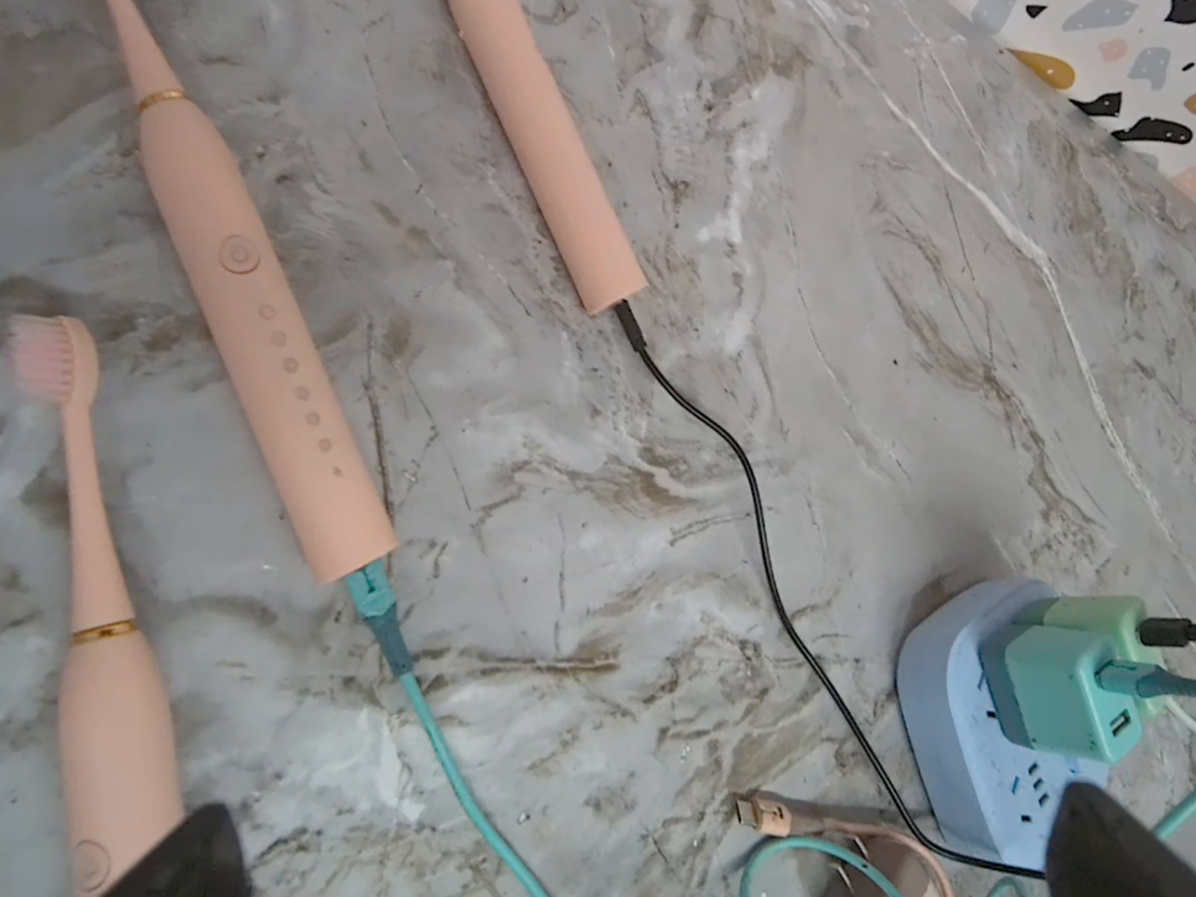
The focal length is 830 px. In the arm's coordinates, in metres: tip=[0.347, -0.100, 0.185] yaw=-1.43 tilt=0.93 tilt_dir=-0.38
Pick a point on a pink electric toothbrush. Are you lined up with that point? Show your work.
Pink electric toothbrush: at (346, 535)
Going straight down, the gripper lands at: (294, 727)
Gap right in the image ≈ 0.004 m
Gap up in the image ≈ 0.048 m
Image right, in the arm's axes = (cos(yaw), sin(yaw)) = (cos(-1.43), sin(-1.43)) = (0.140, -0.990)
Image up, in the arm's axes = (-sin(yaw), cos(yaw)) = (0.990, 0.140)
Move = gap right · image right + gap up · image up = 0.004 · (0.140, -0.990) + 0.048 · (0.990, 0.140) = (0.048, 0.003) m
Target = tip + move = (0.347, -0.100) + (0.048, 0.003) = (0.395, -0.097) m
Length of the move = √(0.048² + 0.003²) = 0.048 m
Lined up (within 0.02 m)? 0.048 ≥ 0.02, so no
